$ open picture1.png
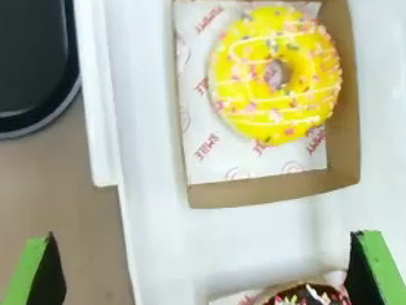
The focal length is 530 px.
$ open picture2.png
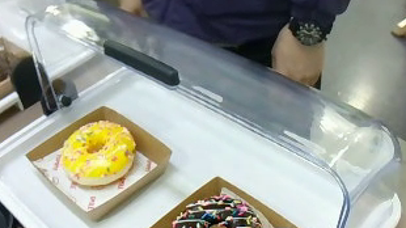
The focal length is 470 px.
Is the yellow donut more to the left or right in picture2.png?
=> left
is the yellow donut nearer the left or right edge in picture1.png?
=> right
